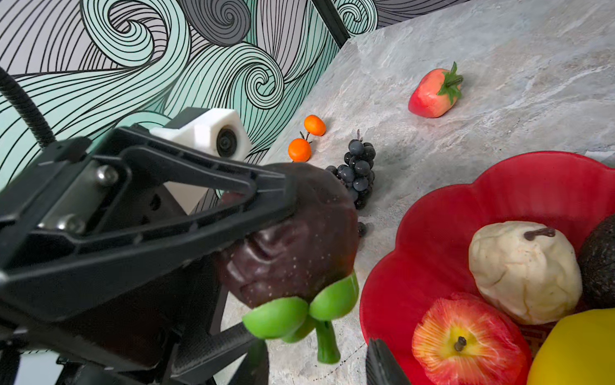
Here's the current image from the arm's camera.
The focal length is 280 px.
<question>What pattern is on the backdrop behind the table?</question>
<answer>Swirling, wave-like black lines</answer>
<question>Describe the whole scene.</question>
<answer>A black gripper holds a dark purple fruit with a green top, which looks like a mangosteen, above a grey marbled surface. A red bowl with several pieces of fruit sits to the right, and a strawberry, a bunch of dark grapes and two small orange fruits lie on the surface. Behind it is a backdrop with swirling wave-like lines.</answer>
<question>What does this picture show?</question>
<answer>A black gripper is holding a dark purple fruit with a green top over a grey table with other fruit and a red bowl on it.</answer>
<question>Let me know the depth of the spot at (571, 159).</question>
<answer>About 8.5 in.</answer>
